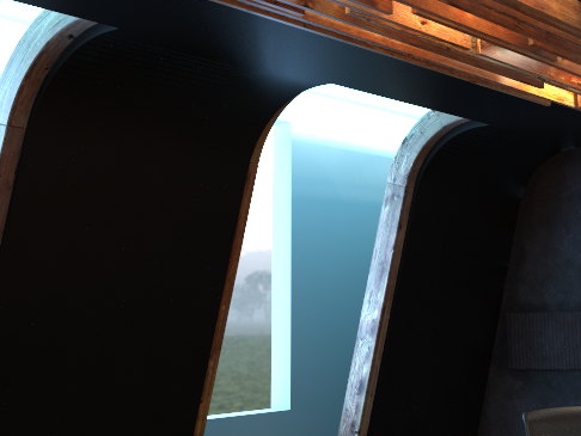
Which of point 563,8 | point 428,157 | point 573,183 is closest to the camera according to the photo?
point 563,8

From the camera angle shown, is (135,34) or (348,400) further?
(348,400)

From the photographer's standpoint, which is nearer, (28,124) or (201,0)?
(201,0)

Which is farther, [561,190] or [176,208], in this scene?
[561,190]

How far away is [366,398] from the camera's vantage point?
776 centimetres

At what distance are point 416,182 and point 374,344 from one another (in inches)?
47.3

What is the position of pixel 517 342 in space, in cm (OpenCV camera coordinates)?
(188, 102, 878)

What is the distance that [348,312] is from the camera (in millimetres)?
8930

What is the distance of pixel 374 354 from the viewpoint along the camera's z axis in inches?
305

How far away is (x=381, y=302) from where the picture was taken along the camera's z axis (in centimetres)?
771

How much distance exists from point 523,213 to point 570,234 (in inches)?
18.9

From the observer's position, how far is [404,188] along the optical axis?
7.63 metres

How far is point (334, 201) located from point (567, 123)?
2.30 meters

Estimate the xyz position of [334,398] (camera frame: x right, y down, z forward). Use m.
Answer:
(0.36, 1.43, 8.72)

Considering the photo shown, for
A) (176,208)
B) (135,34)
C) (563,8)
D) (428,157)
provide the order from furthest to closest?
(428,157), (176,208), (135,34), (563,8)

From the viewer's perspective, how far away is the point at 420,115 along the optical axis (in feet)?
31.8

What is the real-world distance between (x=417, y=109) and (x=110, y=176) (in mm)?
4367

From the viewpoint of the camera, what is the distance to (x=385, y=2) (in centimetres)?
413

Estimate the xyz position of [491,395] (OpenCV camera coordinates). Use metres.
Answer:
(1.69, 1.47, 8.93)

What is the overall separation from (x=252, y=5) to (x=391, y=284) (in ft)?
13.0

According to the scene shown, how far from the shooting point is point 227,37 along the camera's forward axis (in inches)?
197

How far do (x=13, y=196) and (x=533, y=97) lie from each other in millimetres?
2852

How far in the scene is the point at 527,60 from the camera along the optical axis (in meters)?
5.15
